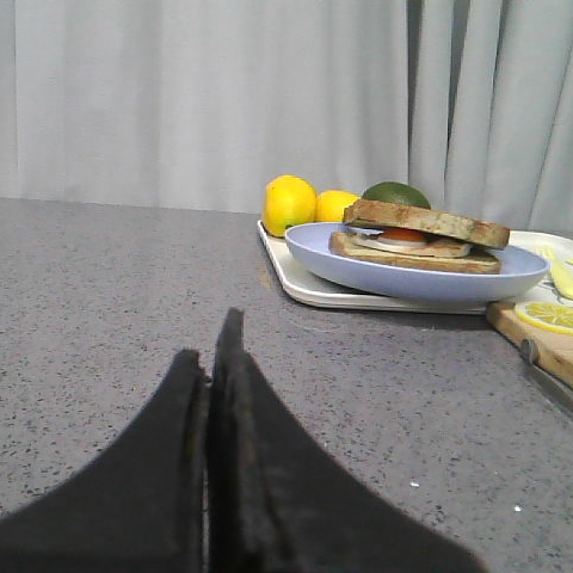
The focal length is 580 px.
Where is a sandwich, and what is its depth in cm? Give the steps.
Location: (389, 233)
Edges: (349, 226), (488, 250)
Size in pixels = √((488 - 349)² + (250 - 226)²) = 141 px
Real size ≈ 13.2 cm
Depth = focal length · real size / size in pixels = 580 · 13.2 / 141 = 54.3 cm
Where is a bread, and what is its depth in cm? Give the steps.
Location: (365, 214)
Edges: (344, 210), (509, 235)
Size in pixels = √((509 - 344)² + (235 - 210)²) = 167 px
Real size ≈ 14.1 cm
Depth = focal length · real size / size in pixels = 580 · 14.1 / 167 = 49.0 cm
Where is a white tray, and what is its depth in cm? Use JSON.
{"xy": [309, 289], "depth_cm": 50.4}
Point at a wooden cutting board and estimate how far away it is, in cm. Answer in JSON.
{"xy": [570, 357], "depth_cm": 37.1}
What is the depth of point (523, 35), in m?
0.746
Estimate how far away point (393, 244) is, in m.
0.518
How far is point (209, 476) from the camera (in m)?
0.100
